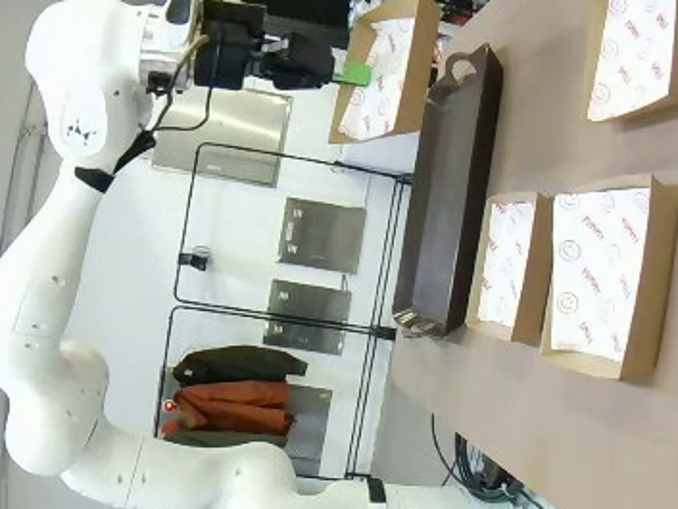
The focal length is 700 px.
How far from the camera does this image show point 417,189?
113.9 centimetres

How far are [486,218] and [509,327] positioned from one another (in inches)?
6.16

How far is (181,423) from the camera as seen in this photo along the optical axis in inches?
152.24

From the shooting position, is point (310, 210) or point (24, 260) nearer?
point (24, 260)

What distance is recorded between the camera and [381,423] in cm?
431.7

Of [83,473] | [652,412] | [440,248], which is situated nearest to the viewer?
[652,412]

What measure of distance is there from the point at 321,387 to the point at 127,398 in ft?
4.027

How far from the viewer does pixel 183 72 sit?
0.677 m

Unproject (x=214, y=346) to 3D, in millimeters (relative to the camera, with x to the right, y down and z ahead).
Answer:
(-769, 558, 4219)

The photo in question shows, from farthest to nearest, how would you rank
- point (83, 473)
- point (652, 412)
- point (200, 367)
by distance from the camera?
1. point (200, 367)
2. point (83, 473)
3. point (652, 412)

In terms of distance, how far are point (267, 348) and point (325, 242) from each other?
0.773 metres

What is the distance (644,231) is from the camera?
462 millimetres

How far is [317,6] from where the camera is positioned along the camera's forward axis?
4.602 m

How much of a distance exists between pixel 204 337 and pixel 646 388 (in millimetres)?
3967

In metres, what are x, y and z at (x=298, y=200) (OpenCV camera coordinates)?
(-0.257, -0.347, 4.460)

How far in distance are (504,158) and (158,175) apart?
3.805 meters

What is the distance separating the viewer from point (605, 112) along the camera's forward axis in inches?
21.65

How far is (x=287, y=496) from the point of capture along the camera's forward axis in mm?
909

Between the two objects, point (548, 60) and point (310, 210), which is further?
point (310, 210)

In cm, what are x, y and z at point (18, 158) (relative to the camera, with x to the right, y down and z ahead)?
(-186.5, -60.6, 378.2)

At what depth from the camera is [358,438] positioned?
432.3cm

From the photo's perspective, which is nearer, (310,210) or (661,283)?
(661,283)

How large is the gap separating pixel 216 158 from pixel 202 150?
10.2 centimetres
